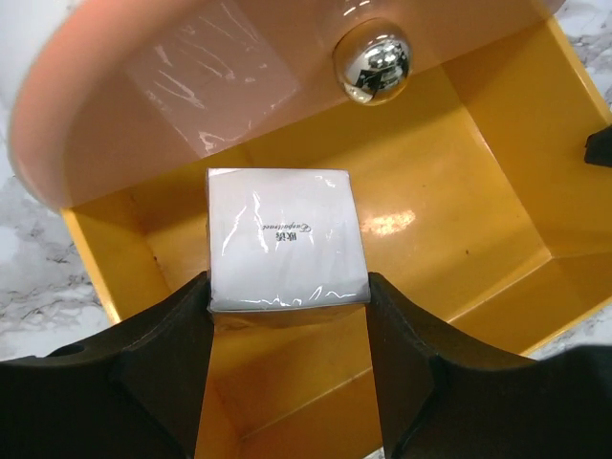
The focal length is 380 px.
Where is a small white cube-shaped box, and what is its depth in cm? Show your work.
Position in the image: (288, 249)
Endpoints: (210, 241), (360, 237)
Size in the image = sqrt((360 - 210)**2 + (241 - 237)**2) = 150 px
True size ~ 5.5 cm
Distance = focal length * true size / size in the image = 380 * 5.5 / 150 = 13.9 cm
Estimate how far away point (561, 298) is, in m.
0.177
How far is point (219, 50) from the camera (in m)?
0.091
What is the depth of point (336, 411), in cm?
18.1
